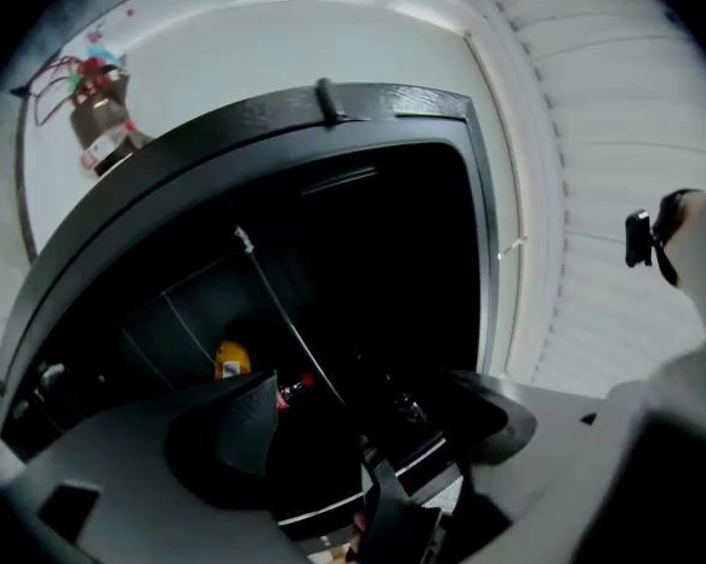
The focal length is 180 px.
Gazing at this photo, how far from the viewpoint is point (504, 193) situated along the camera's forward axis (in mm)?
1014

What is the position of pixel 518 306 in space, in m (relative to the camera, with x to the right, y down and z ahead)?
(1.682, 0.242, 1.463)

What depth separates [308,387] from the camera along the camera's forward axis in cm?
30.9

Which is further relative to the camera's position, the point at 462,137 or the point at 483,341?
the point at 483,341

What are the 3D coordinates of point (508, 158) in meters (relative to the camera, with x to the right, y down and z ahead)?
(1.172, -0.950, 0.967)

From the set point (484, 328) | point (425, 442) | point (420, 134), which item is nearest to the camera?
point (420, 134)

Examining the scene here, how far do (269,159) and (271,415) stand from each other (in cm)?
11.2

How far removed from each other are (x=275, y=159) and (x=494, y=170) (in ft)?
4.87

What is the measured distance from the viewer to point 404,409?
22.1 cm

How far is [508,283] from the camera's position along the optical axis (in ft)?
4.26

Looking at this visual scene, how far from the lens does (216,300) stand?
1.032 ft

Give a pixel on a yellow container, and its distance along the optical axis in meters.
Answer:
[229, 359], 0.274 meters

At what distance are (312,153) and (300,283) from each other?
0.33 m

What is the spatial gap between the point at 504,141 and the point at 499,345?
1859 mm

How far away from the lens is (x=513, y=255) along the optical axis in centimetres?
123.3

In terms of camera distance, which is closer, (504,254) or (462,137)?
(462,137)

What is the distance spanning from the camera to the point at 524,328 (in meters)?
1.49

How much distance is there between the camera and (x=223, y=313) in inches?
12.79
